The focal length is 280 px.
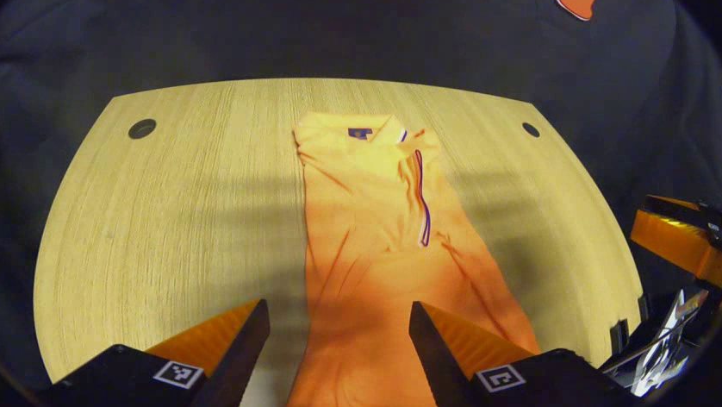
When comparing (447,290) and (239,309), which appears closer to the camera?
(239,309)

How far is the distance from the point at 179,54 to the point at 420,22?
1.608ft

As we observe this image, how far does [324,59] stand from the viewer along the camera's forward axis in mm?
492

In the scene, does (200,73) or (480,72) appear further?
(480,72)

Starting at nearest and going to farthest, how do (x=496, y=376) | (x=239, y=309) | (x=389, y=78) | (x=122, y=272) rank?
(x=496, y=376) < (x=239, y=309) < (x=122, y=272) < (x=389, y=78)

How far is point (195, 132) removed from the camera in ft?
1.31

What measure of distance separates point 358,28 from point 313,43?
0.313 ft

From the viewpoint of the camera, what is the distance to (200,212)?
1.037ft

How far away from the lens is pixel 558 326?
0.30m

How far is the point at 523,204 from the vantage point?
43.1 cm

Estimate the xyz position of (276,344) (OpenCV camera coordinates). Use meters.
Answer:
(-0.086, 0.170, 0.246)

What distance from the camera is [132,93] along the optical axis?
1.402 feet

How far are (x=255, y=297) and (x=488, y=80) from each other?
29.15 inches

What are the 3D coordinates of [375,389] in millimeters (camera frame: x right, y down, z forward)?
(19, 220, 227)

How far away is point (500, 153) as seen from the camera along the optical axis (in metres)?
0.50

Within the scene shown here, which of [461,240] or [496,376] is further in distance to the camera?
[461,240]

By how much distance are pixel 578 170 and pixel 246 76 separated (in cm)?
84.9

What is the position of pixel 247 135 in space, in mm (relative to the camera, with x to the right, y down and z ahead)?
(-185, -126, 413)

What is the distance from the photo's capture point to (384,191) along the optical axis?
375mm

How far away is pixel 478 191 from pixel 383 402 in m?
0.37

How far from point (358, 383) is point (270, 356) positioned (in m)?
0.10

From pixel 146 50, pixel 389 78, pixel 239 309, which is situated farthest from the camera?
pixel 389 78

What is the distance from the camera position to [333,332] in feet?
0.86
